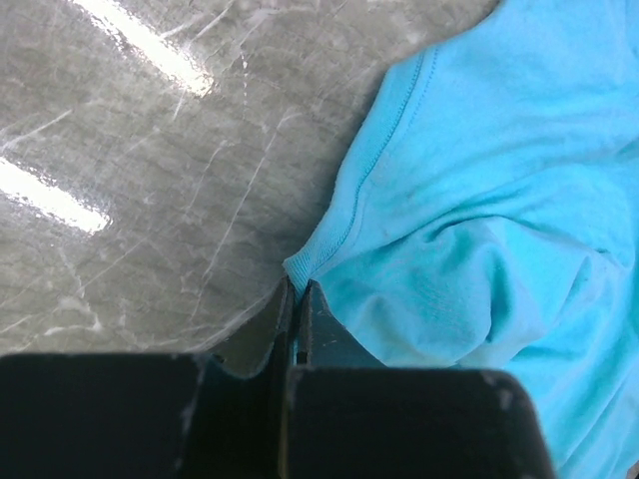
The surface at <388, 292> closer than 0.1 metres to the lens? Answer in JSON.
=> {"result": false}
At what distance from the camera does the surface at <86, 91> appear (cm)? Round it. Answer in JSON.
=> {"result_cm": 17}
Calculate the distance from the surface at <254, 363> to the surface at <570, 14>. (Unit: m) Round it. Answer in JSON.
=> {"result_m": 0.28}
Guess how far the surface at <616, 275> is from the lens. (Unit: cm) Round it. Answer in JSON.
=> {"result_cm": 29}
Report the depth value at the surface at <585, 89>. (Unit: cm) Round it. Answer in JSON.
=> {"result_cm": 25}
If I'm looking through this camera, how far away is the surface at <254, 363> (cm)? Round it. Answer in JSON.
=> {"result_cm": 7}
